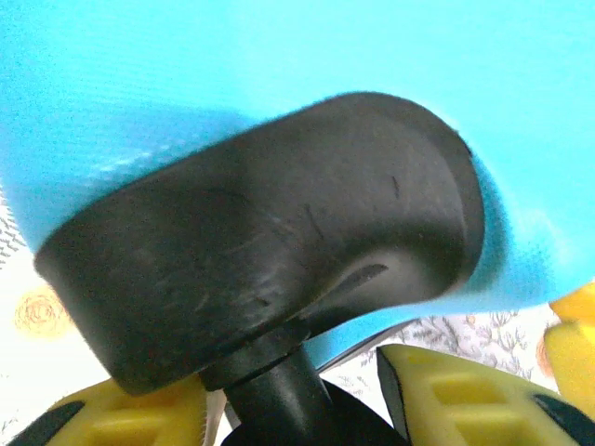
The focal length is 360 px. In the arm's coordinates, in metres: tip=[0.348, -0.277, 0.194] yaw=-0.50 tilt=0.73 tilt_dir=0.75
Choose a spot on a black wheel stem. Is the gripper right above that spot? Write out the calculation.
Black wheel stem: at (274, 395)
Where the gripper would land: (307, 356)
Offset right in the picture ≈ -0.015 m
Offset up in the picture ≈ -0.002 m
Picture right, in the arm's axes = (cos(yaw), sin(yaw)) = (cos(-0.50), sin(-0.50)) = (0.878, -0.479)
Picture up, in the arm's axes = (-sin(yaw), cos(yaw)) = (0.479, 0.878)
Move = offset right × picture right + offset up × picture up = -0.015 × (0.878, -0.479) + (-0.002) × (0.479, 0.878) = (-0.014, 0.005) m
Goal = tip + move = (0.348, -0.277) + (-0.014, 0.005) = (0.334, -0.272) m
Length of the move = √((-0.014)² + 0.005²) = 0.015 m
Lined up (within 0.02 m)? 0.015 < 0.02, so yes
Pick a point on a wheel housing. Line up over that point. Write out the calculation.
Wheel housing: at (260, 251)
Where the gripper would land: (307, 356)
Offset right in the picture ≈ -0.019 m
Offset up in the picture ≈ 0.020 m
Picture right, in the arm's axes = (cos(yaw), sin(yaw)) = (cos(-0.50), sin(-0.50)) = (0.878, -0.479)
Picture up, in the arm's axes = (-sin(yaw), cos(yaw)) = (0.479, 0.878)
Move = offset right × picture right + offset up × picture up = -0.019 × (0.878, -0.479) + 0.020 × (0.479, 0.878) = (-0.007, 0.027) m
Goal = tip + move = (0.348, -0.277) + (-0.007, 0.027) = (0.341, -0.250) m
Length of the move = √((-0.007)² + 0.027²) = 0.028 m
Lined up already (within 0.02 m)? 0.028 ≥ 0.02, so no
